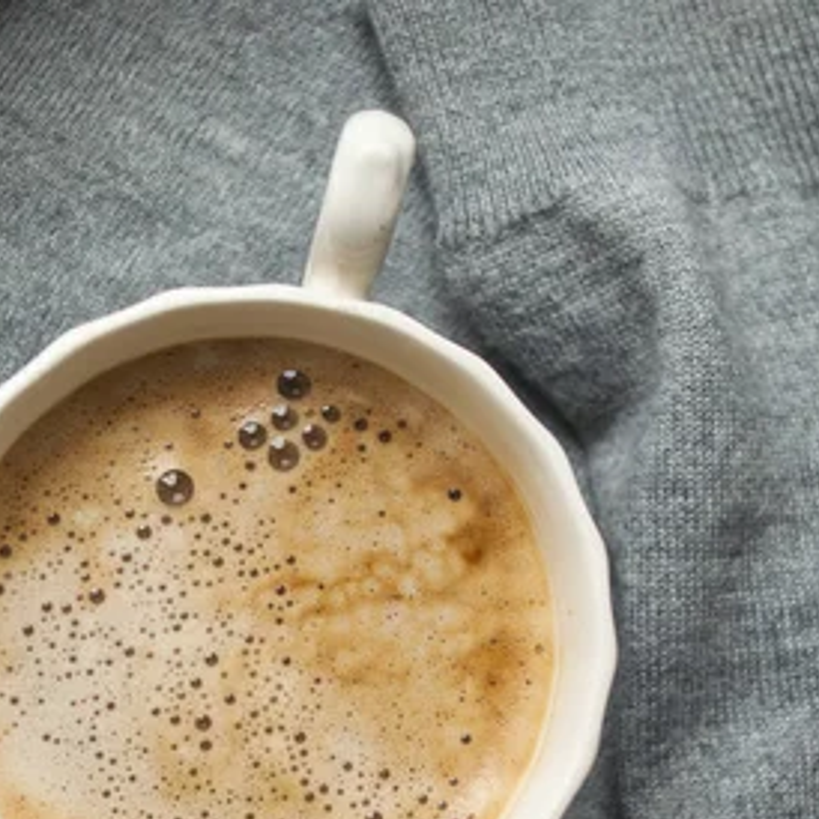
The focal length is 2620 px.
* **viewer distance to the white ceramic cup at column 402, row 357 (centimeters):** 34
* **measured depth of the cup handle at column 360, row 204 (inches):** 13
